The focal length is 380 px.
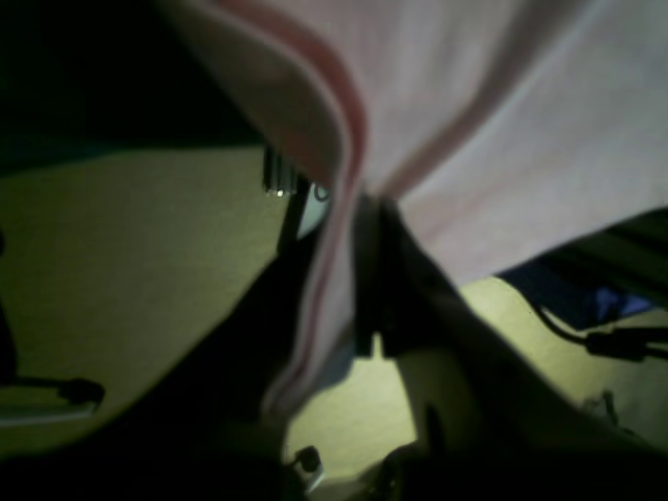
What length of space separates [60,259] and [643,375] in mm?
2476

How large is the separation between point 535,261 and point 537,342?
4.393 ft

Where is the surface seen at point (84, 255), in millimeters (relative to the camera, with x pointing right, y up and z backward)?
(-526, -11, -836)

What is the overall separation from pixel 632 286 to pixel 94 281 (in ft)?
3.13

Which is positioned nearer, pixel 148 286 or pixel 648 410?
pixel 148 286

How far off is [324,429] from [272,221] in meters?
0.75

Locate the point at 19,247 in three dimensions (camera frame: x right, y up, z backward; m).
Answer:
(-0.629, 0.006, -0.797)

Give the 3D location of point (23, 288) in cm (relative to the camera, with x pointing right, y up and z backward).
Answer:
(-64.6, -8.0, -82.9)

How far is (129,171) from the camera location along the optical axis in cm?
80.1

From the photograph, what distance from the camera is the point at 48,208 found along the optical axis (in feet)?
2.58

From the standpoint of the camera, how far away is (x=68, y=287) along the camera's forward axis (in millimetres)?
852

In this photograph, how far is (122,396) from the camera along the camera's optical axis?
0.98 metres

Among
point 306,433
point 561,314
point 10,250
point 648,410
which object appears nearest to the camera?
point 561,314

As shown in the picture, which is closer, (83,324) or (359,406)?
(83,324)

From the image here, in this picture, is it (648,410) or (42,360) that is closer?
(42,360)

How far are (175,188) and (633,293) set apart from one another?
817 mm

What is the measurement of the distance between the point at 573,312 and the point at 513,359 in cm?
29.9

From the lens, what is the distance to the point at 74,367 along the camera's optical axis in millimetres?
921

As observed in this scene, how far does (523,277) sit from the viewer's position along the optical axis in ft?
1.15

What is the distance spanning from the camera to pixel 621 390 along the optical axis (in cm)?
181.1

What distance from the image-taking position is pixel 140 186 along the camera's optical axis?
0.82 meters

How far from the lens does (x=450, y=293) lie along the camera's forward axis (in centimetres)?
7.7

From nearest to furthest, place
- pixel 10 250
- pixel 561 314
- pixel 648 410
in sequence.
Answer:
pixel 561 314, pixel 10 250, pixel 648 410
